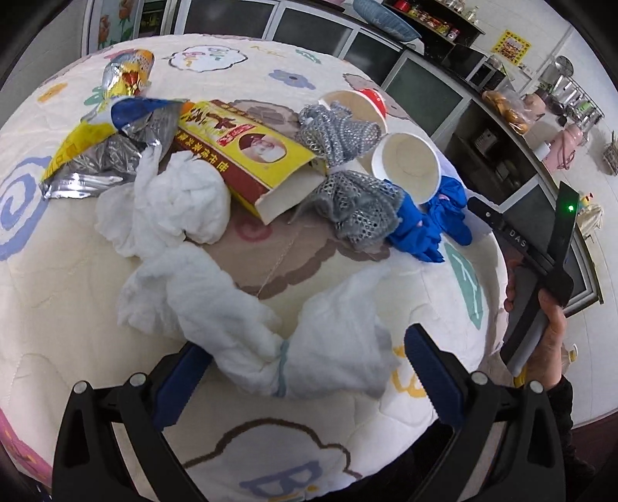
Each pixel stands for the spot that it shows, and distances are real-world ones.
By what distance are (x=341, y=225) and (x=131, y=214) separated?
5.48 inches

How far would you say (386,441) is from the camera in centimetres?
11.8

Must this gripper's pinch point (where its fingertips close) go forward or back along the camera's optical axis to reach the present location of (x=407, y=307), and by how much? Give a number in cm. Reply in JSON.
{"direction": "forward", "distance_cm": 3.1}

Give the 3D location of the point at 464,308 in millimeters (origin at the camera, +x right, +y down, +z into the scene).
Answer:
(156, 46, 197)

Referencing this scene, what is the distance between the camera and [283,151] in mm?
128

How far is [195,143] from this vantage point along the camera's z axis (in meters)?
0.13

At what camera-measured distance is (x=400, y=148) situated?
0.674 ft

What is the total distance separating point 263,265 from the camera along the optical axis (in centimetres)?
13.5

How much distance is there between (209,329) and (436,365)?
0.291 feet

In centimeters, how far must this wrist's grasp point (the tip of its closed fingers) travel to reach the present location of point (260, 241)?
5.7

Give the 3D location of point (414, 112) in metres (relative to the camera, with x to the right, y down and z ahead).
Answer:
(0.654, -0.932, 1.144)

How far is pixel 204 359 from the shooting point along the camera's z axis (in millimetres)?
92

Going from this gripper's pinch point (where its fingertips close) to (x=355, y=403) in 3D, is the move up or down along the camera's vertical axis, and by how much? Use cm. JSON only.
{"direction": "down", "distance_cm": 4.7}

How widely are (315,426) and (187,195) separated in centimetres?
13.4

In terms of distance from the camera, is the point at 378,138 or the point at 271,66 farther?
the point at 271,66

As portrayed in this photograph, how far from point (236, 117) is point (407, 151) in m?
0.16

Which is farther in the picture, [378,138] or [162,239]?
[378,138]

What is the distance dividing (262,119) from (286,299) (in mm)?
190

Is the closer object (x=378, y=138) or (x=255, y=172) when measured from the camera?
(x=255, y=172)

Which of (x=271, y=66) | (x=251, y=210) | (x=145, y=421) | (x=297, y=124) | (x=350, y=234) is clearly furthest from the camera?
(x=271, y=66)

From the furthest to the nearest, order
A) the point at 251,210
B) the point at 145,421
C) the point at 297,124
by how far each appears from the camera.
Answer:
the point at 297,124 → the point at 251,210 → the point at 145,421

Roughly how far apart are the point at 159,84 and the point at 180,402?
33.5cm

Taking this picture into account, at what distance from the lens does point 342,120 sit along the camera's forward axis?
0.632 ft

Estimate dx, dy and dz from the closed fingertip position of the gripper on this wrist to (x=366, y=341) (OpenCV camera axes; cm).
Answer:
(2.6, 0.0, -3.1)

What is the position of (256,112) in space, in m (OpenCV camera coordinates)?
(-0.056, -0.163, 0.215)

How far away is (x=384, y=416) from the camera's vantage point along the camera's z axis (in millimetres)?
123

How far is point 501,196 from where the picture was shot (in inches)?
36.96
